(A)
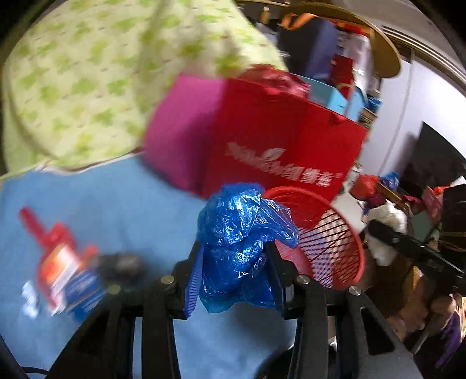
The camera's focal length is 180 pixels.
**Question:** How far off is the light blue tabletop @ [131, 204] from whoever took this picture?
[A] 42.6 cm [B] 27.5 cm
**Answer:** A

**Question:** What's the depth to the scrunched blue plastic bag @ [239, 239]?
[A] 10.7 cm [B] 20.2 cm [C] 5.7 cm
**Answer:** A

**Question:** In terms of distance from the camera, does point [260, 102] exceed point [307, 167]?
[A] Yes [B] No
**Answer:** B

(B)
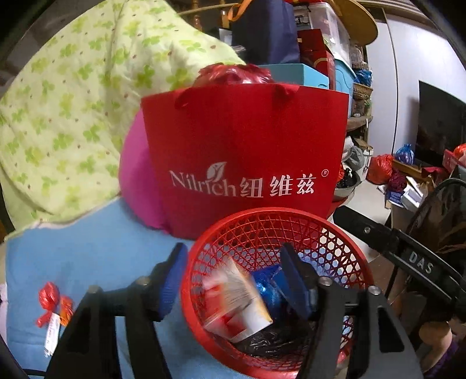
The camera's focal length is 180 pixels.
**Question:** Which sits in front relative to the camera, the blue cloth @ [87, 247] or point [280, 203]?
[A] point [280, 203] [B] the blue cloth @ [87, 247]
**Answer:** A

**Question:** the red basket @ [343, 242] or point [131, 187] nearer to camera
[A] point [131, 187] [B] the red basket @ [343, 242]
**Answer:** B

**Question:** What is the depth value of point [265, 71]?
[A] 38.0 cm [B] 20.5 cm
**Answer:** A

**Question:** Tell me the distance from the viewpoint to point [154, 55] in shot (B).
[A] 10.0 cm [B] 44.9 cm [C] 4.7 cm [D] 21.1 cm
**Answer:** B

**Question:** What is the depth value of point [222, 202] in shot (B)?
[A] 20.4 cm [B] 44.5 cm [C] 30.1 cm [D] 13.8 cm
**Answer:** C

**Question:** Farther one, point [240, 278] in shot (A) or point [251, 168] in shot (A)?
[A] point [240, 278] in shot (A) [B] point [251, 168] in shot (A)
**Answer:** B

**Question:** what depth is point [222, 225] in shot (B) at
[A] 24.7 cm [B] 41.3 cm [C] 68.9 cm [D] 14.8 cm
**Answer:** A

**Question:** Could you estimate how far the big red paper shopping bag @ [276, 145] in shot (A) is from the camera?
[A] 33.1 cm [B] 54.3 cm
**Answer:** A

